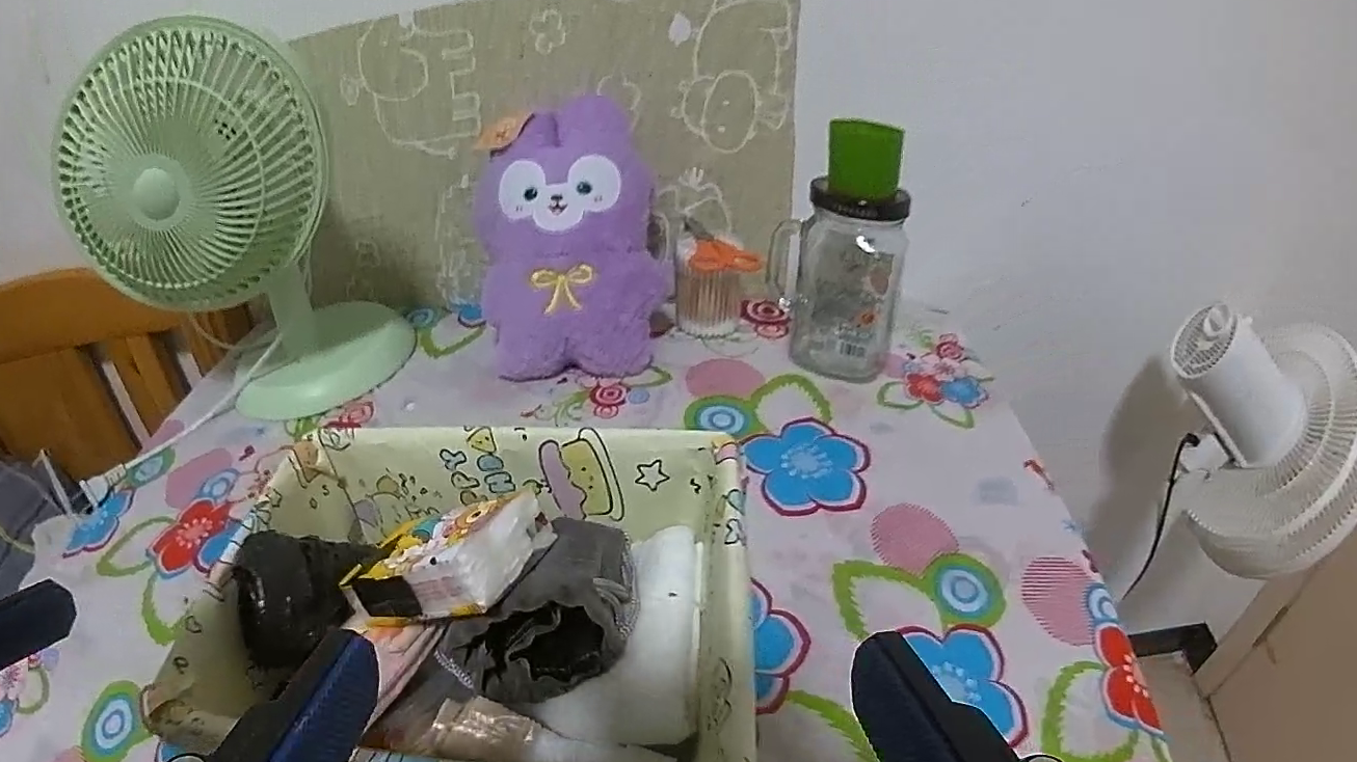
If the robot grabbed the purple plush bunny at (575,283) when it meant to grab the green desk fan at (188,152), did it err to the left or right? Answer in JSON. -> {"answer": "right"}
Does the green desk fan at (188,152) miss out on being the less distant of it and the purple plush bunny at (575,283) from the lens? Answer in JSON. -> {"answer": "no"}
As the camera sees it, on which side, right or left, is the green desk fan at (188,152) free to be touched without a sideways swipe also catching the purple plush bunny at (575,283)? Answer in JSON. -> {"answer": "left"}
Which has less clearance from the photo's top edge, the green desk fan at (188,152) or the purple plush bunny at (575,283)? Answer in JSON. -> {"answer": "the green desk fan"}
